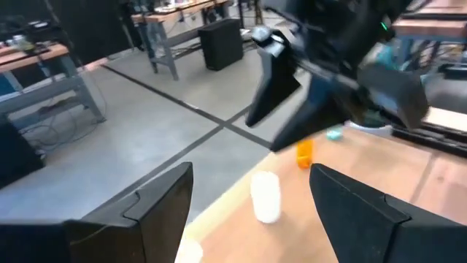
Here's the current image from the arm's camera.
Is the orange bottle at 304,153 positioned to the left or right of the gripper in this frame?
right
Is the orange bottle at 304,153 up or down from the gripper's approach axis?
down
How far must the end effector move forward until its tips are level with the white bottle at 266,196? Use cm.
13.4
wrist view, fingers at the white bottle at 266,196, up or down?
down
